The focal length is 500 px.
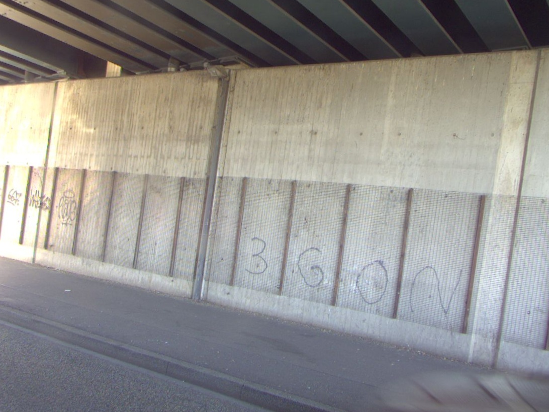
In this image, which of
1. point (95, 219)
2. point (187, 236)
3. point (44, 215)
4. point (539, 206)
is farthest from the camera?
point (44, 215)

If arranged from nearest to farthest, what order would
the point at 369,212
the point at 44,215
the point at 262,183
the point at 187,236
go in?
the point at 369,212
the point at 262,183
the point at 187,236
the point at 44,215

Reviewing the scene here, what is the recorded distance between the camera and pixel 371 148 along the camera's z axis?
27.6ft

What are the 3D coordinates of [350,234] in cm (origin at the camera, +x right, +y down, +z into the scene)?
(128, 47, 837)

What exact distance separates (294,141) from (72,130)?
6290mm

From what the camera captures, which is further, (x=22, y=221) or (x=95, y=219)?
(x=22, y=221)

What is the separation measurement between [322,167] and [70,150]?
271 inches

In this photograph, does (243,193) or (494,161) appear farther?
(243,193)

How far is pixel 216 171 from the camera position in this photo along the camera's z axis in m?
9.95

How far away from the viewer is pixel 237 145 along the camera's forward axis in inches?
385

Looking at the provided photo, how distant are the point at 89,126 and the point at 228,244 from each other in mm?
5016

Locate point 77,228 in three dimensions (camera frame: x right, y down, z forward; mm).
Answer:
(-4738, 529, 11794)

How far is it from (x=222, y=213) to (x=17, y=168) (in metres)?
7.04

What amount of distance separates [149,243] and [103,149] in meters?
2.66

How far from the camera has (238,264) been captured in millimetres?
9417

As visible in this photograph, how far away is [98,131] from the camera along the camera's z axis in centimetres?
1186

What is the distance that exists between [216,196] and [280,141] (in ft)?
5.61

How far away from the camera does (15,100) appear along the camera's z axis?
1373 centimetres

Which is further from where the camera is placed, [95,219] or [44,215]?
[44,215]

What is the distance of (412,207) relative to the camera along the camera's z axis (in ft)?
25.9

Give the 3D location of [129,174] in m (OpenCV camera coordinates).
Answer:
(-3.24, -0.67, 11.13)

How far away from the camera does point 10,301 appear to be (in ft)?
24.9

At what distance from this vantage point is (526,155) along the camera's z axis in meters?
7.27
